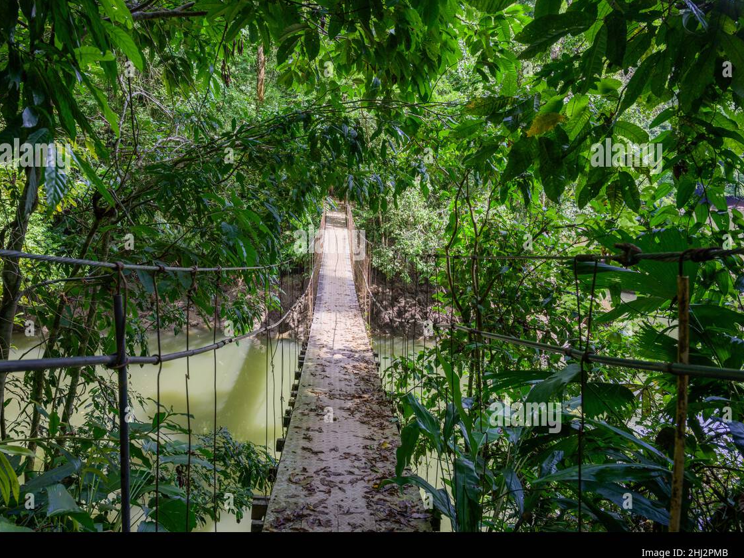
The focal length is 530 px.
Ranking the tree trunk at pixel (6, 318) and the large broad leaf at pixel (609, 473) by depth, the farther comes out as the tree trunk.
